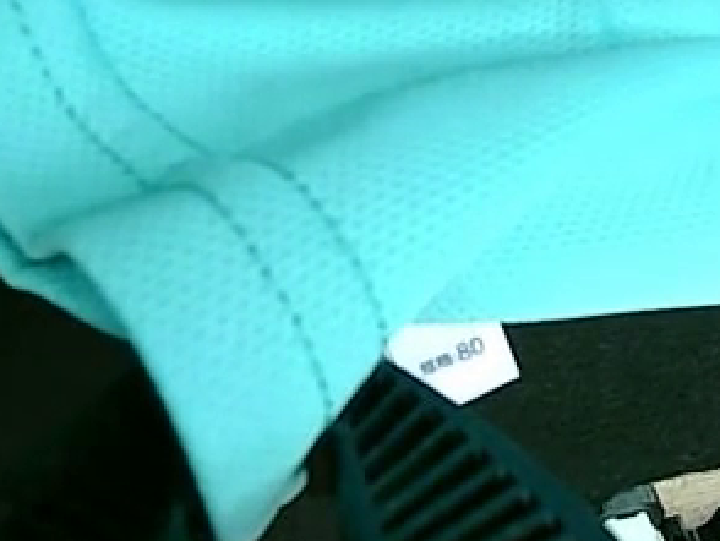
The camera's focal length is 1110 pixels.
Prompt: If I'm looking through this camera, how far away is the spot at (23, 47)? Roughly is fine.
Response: It's roughly 0.11 m from the lens.

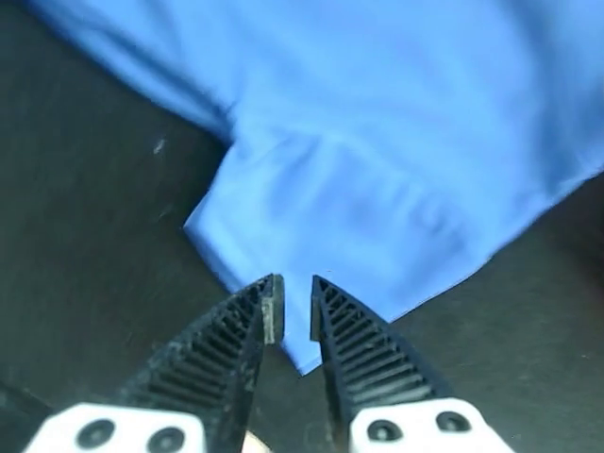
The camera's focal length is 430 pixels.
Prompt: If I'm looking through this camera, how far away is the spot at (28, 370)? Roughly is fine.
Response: It's roughly 0.23 m from the lens.

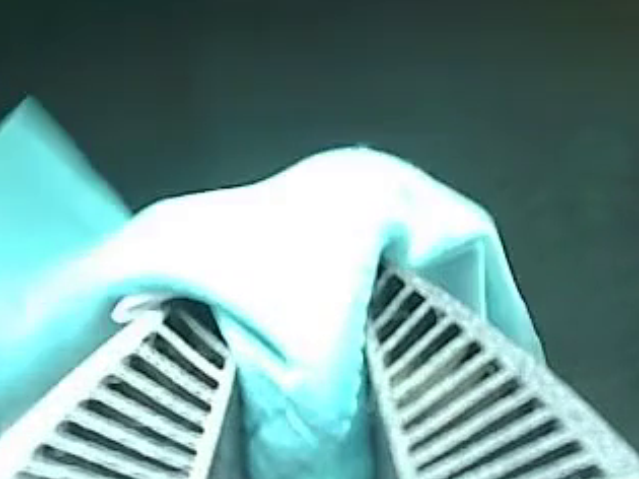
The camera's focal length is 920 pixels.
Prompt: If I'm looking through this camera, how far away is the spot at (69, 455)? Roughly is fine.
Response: It's roughly 0.09 m from the lens.

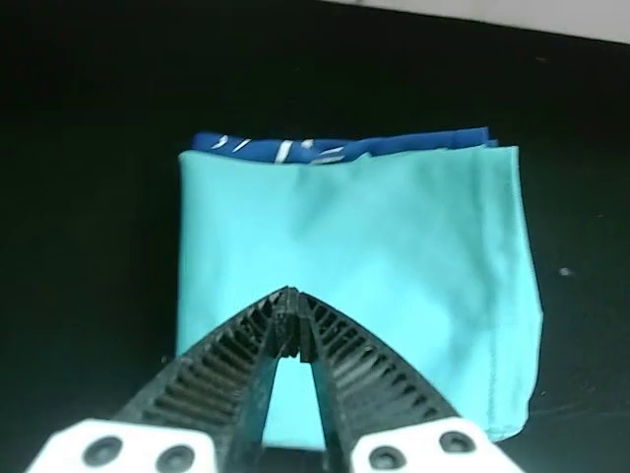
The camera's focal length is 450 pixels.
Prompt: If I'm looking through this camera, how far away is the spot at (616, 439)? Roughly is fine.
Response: It's roughly 0.31 m from the lens.

